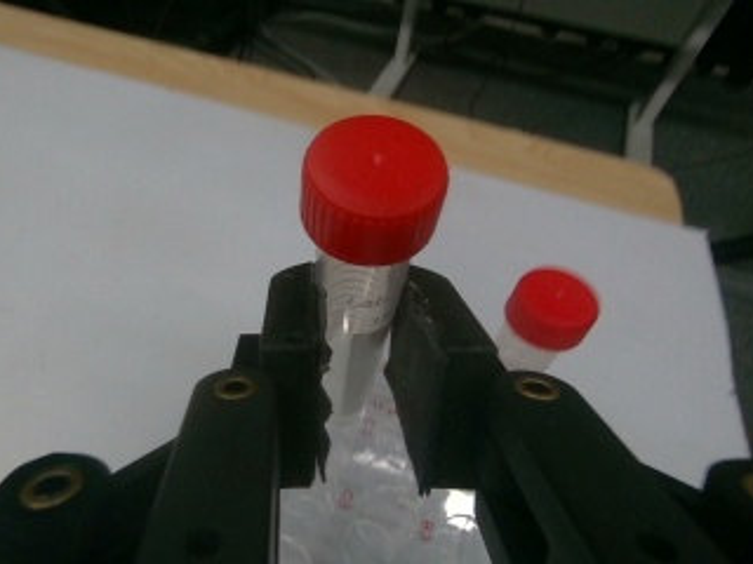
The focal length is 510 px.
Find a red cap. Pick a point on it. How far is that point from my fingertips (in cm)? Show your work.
Where the fingertips would meet: pixel (345, 311), depth ≈ 11.2 cm
Red cap: pixel (372, 163), depth ≈ 5.9 cm
Ahead = object depth - fingertip depth = 5.9 - 11.2 = -5.3 cm
Right of the fingertips ≈ -0.1 cm
Down from the fingertips ≈ -2.0 cm
Distance = √(ahead² + right² + down²) = √((-5.3)² + (-0.1)² + (-2.0)²) = 5.7 cm
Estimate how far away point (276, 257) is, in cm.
30.4
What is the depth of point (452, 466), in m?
0.077
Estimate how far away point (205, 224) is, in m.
0.318
